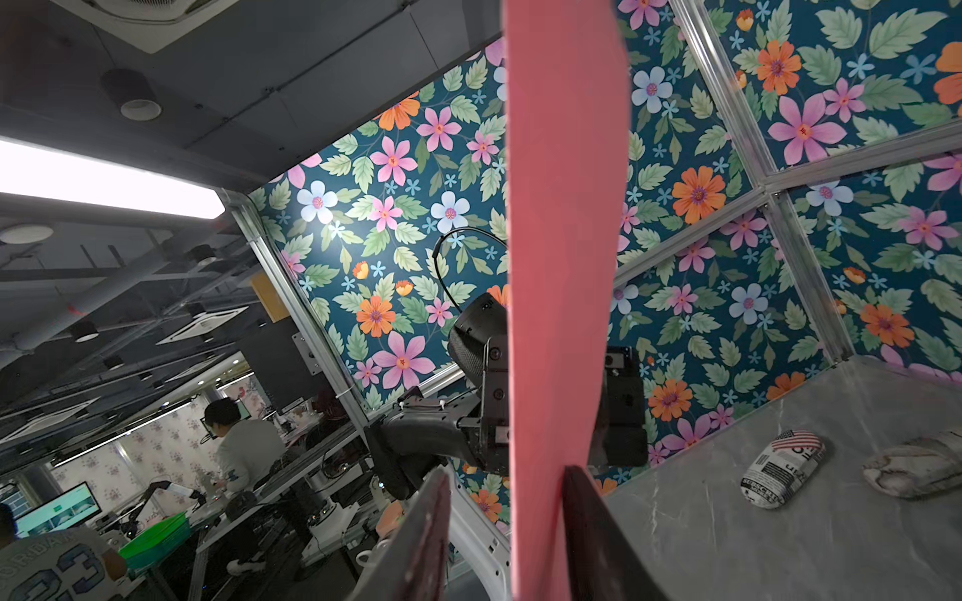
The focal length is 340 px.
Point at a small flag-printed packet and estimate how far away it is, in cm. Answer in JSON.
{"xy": [780, 471], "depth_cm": 55.7}
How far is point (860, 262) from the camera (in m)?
0.646
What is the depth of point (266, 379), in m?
0.839
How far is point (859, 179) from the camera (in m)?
0.579
